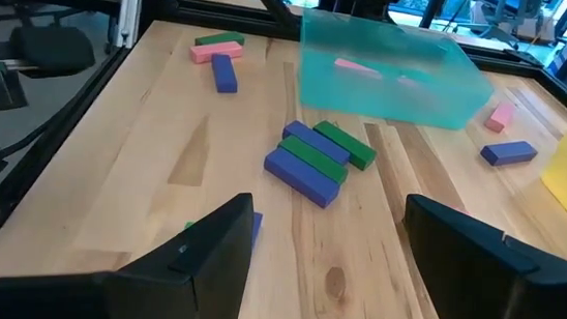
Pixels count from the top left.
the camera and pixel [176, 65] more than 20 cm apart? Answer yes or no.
yes

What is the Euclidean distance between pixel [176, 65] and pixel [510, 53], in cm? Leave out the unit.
66.5

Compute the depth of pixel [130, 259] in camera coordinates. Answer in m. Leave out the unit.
0.254

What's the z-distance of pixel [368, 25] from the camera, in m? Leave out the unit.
0.533

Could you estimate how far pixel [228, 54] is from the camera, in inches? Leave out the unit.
19.4

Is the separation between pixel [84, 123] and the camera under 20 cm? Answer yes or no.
no

